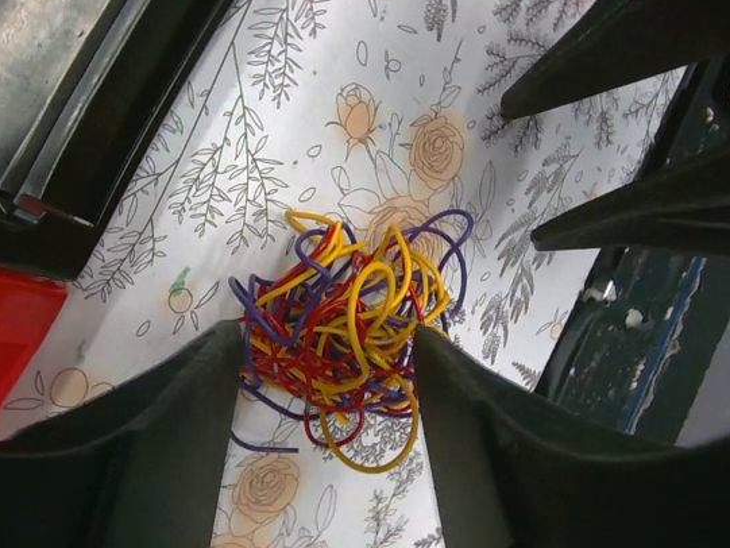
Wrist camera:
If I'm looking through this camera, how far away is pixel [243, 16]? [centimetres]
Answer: 16.6 centimetres
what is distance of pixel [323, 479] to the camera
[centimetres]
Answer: 21.3 centimetres
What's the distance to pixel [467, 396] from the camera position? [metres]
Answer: 0.088 metres
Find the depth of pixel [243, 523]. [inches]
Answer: 3.4 inches
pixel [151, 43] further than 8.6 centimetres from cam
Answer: yes
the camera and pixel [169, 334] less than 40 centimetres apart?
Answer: yes
